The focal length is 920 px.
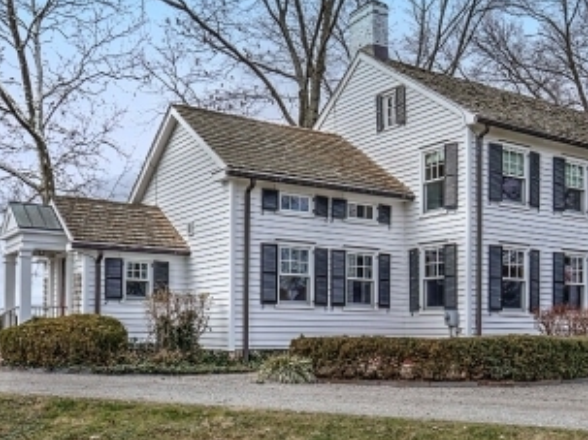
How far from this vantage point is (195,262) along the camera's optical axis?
69.0 ft

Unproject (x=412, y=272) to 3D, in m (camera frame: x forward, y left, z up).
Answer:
(21.56, -2.82, -1.23)

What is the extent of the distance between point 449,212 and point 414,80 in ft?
11.4

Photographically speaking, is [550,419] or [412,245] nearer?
[550,419]

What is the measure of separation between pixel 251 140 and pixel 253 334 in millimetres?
4517

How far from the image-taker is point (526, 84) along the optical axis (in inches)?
1317

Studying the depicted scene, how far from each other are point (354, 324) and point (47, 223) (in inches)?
274

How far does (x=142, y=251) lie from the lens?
20.8 m

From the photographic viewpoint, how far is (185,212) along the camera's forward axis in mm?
21531

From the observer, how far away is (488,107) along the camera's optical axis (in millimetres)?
20988

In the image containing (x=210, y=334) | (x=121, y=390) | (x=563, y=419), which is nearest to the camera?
(x=563, y=419)

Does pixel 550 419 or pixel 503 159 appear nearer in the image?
pixel 550 419

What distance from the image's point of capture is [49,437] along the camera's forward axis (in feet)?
28.3

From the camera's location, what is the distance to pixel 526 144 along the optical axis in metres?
21.0

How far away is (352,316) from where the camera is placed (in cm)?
2077

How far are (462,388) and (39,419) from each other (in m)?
6.62

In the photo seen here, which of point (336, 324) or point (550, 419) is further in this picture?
point (336, 324)

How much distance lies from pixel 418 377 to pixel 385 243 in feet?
22.5

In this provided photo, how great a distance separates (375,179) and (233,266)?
4.34 meters

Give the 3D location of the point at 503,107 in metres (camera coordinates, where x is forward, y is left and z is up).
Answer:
(21.74, -5.05, 2.71)

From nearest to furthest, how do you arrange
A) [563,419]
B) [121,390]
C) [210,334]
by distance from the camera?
1. [563,419]
2. [121,390]
3. [210,334]

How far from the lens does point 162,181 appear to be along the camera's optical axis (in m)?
23.0

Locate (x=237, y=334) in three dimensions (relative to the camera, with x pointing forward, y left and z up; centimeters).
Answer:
(1926, 111, -235)
